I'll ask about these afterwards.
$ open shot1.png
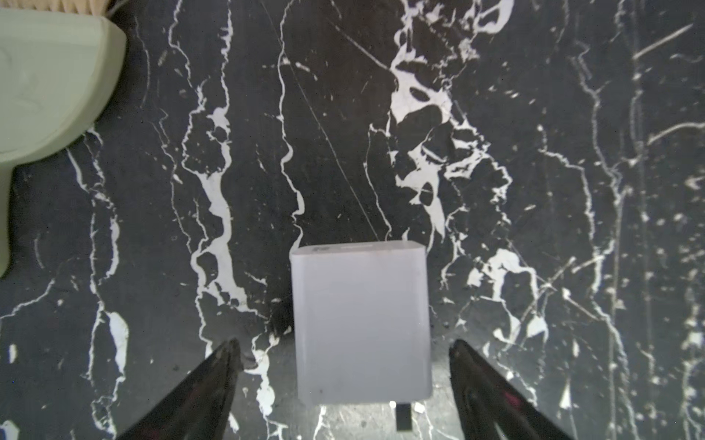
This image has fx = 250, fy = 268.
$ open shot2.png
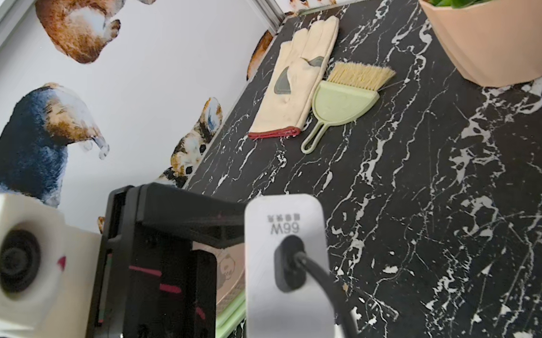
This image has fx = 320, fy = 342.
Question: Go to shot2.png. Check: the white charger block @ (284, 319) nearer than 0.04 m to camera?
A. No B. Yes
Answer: A.

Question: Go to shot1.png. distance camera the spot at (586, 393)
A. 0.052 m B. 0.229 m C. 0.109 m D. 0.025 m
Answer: C.

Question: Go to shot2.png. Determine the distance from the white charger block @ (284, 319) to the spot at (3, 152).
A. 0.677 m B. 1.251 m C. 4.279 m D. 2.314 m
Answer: A.

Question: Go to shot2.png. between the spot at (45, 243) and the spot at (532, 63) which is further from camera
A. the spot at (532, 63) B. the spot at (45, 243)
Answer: A.

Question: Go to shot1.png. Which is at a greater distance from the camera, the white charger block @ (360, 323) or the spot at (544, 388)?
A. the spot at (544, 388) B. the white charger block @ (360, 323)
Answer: A.

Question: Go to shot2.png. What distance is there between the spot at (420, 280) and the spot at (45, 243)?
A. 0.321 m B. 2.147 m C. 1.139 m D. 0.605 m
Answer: A.

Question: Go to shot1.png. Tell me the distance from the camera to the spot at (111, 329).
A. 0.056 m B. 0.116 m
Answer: B.

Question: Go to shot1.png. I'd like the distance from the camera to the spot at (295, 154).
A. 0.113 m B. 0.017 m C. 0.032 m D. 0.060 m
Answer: A.

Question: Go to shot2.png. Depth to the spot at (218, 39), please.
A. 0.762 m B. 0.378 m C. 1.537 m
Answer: A.

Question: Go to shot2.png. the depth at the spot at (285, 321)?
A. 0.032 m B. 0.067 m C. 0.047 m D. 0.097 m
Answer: D.

